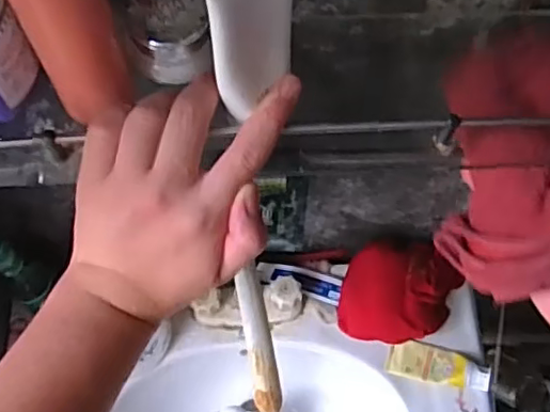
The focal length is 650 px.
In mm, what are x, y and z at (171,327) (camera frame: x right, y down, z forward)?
(-132, 154, 825)

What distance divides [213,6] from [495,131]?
0.21m

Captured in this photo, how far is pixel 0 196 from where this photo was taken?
2.344 feet

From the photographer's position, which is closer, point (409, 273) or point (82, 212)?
point (82, 212)

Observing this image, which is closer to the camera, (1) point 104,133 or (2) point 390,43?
(1) point 104,133

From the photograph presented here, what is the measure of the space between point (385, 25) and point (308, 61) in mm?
67

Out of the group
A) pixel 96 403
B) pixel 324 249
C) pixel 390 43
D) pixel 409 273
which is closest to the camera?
pixel 96 403

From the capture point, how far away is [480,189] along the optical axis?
0.42 metres

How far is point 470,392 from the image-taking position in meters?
0.78

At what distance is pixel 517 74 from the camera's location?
1.400 feet

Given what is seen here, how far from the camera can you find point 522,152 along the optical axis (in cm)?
40.9

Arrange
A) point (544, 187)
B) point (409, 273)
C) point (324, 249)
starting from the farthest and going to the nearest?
1. point (324, 249)
2. point (409, 273)
3. point (544, 187)

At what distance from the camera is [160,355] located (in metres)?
0.81

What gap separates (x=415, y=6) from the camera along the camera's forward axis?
46.3 centimetres

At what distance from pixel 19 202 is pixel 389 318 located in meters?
0.45

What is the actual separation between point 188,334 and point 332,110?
415 millimetres

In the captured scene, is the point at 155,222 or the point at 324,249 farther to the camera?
the point at 324,249

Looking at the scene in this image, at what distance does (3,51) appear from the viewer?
0.36 metres

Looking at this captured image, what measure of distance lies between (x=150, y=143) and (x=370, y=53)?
0.720ft

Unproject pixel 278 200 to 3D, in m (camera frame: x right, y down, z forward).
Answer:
(0.003, -0.005, 0.517)

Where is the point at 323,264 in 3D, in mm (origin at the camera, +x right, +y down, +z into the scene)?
(62, 75, 836)

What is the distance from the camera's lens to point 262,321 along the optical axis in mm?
573

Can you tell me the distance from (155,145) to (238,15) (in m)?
0.09
